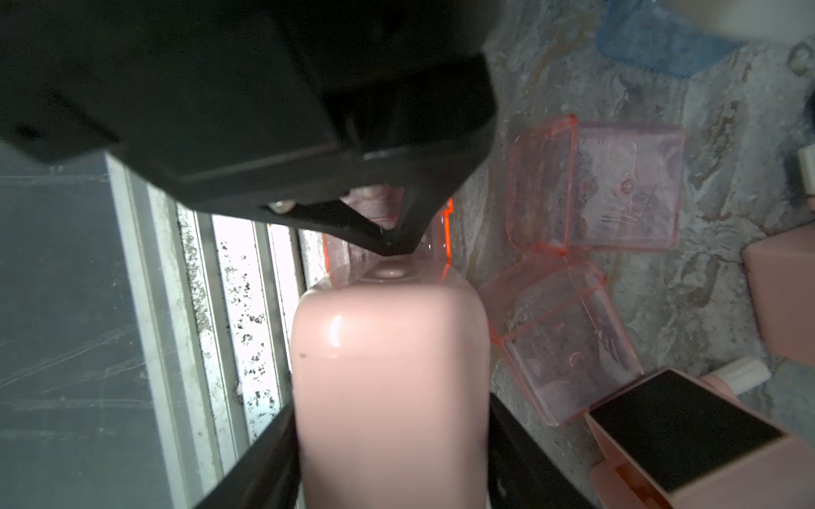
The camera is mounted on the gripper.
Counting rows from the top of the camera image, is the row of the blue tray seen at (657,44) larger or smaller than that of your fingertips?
Smaller.

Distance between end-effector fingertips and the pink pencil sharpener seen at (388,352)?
3.4 cm.

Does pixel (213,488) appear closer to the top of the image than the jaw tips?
No.

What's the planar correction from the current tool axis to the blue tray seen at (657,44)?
Right 12.4 cm and up 10.9 cm.

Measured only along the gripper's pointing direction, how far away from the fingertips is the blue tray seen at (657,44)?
10.1 cm.

